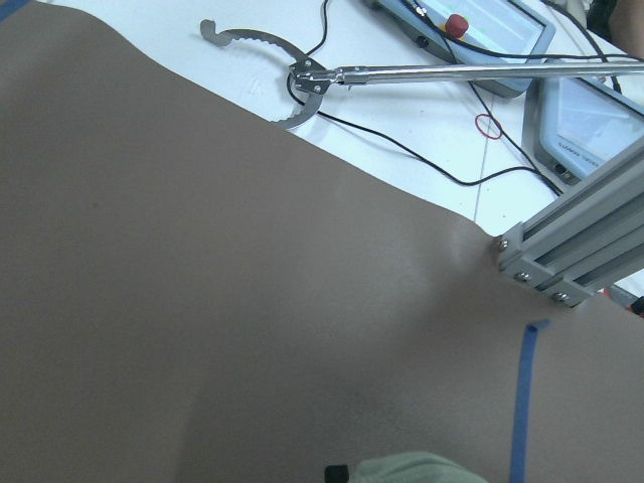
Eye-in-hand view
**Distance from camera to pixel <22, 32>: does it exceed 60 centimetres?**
no

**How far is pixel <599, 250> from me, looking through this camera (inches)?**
Approximately 11.5 inches.

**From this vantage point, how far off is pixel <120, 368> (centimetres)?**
Roughly 21.8 centimetres.

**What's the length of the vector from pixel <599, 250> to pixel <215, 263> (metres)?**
It comes to 0.234 metres.

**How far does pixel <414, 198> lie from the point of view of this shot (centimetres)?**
The camera is 33.7 centimetres from pixel <414, 198>.

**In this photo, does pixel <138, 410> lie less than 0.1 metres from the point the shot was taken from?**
no

